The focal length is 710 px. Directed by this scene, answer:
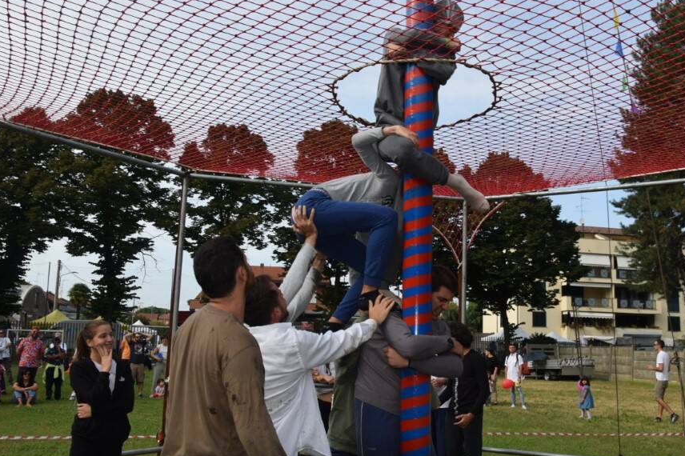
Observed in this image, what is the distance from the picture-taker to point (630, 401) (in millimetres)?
20736

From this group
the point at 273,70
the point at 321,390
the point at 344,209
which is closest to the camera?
the point at 344,209

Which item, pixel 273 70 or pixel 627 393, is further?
pixel 627 393

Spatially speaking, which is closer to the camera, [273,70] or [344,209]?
[344,209]

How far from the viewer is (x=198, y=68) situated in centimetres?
430

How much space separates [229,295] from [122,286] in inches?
1377

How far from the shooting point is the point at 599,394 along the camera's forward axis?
77.9ft

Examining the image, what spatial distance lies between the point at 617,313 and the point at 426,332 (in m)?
69.1

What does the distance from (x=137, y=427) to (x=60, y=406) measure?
196 inches

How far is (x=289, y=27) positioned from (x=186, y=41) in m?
0.64

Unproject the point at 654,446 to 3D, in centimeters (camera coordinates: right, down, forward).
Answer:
(501, 352, 1108)

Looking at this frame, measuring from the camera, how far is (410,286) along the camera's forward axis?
3.35m

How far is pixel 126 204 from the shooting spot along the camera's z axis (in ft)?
116

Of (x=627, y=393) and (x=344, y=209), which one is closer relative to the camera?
(x=344, y=209)

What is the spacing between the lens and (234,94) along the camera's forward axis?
4749 mm

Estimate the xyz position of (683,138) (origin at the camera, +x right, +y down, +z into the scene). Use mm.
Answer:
(2691, -704, 5441)

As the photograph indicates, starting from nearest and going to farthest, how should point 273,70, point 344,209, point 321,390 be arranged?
1. point 344,209
2. point 273,70
3. point 321,390

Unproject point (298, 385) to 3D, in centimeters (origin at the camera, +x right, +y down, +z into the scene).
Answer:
(-21, 77, 345)

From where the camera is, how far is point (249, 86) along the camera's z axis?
15.0ft

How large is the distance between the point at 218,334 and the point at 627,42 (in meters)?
2.65

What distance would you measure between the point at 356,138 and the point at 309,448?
153 cm

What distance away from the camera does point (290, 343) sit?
10.9 feet

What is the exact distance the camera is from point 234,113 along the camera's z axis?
17.0 ft
